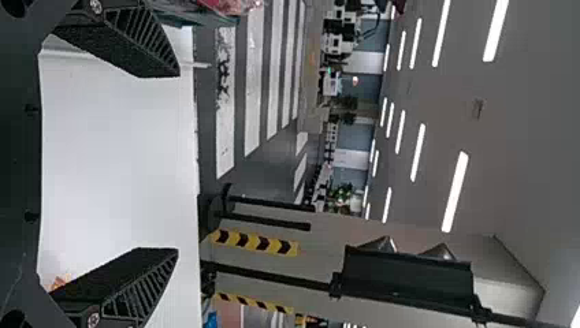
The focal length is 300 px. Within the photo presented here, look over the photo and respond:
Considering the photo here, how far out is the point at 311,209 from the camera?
115.59 inches

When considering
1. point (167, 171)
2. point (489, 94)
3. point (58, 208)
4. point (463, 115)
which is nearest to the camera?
point (58, 208)

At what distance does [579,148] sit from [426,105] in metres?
4.360

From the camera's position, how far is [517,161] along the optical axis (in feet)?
9.027

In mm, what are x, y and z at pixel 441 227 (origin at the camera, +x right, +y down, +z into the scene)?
(2306, 995, 4510)

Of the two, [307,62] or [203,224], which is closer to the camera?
[203,224]

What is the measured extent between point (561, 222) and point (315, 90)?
597.4cm

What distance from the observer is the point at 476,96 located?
380.4 cm

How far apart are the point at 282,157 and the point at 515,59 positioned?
142.54 inches

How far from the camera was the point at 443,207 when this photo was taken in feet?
14.631

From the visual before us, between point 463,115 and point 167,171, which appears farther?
point 463,115

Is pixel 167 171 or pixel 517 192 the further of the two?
pixel 517 192

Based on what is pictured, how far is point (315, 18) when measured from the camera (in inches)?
266.53

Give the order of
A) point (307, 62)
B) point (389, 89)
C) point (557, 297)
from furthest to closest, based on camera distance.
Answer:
point (389, 89) → point (307, 62) → point (557, 297)

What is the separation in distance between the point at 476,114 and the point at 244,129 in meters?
2.877

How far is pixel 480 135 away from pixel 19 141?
13.792 ft

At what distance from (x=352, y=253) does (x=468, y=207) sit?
8.581 feet

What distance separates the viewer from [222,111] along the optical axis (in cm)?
262.3

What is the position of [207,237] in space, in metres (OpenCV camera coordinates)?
(-0.736, 0.663, 2.629)

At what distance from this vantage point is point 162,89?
540mm

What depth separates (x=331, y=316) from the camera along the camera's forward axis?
104.30 inches

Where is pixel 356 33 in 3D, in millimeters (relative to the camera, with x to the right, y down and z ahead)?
(2137, -4184, 9550)

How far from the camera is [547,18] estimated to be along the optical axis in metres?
2.583
